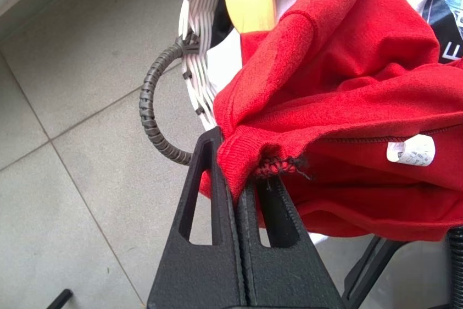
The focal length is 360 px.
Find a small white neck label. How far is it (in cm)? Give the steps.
Pixel: (409, 150)
Opposite edges: (409, 164), (412, 137)
Size in the image = √((412 - 409)² + (164 - 137)²) = 27 px
Real size ≈ 1.3 cm
Depth = focal length × real size / size in the image = 360 × 1.3 / 27 = 17.3 cm
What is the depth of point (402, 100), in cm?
16.3
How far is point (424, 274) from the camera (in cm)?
41.7
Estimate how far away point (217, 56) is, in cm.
35.8
